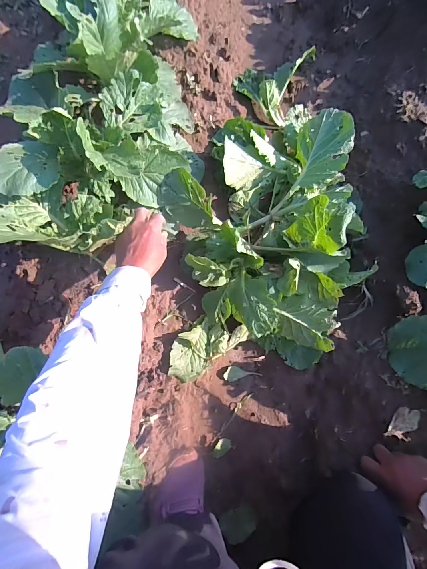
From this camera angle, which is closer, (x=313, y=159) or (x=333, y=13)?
(x=313, y=159)

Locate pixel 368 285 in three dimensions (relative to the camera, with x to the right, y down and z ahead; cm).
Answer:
(30.0, 0.3, 54.9)

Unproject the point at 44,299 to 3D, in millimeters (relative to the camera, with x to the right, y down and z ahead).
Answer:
(-290, 26, 487)

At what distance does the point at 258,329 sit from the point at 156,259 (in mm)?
218

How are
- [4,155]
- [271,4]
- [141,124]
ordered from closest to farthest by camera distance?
[4,155] → [141,124] → [271,4]

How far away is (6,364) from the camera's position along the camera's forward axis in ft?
1.18

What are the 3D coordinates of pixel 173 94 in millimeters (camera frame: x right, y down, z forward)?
(-76, -362, 541)

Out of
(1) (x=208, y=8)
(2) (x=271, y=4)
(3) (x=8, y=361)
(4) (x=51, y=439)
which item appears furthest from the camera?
(2) (x=271, y=4)

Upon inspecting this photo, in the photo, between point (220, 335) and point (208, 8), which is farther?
point (208, 8)

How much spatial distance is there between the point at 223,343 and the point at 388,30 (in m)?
0.78

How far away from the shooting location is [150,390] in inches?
20.26

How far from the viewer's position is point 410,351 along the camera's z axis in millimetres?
482

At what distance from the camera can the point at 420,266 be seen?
19.28 inches

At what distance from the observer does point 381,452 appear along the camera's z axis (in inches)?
18.83

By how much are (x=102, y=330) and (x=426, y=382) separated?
50.3cm

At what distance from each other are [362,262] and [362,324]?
12.2 cm

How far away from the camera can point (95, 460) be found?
257mm

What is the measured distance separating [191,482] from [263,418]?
17.1 cm

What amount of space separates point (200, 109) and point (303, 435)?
0.68 m

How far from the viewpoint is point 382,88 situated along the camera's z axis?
23.02 inches

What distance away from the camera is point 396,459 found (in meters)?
0.46

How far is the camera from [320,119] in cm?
53.3

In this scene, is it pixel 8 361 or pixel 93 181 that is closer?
pixel 8 361
